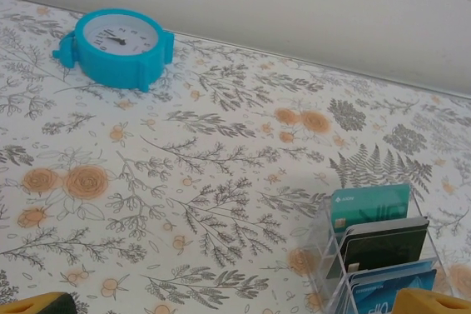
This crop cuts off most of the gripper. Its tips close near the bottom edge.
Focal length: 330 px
[request] How much does the wrist need to advance for the fingertips to be even with the blue alarm clock at <117, 45>, in m? Format: JSON
[reply] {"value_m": 0.36}
[request] Whether the blue alarm clock at <117, 45> is to the gripper's right. Format: JSON
[reply] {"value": false}
[request] Find how much the blue alarm clock at <117, 45> is above or below the end effector axis, per the wrist camera. I need it in m. Format: JSON Positive means up.
[reply] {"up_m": 0.06}
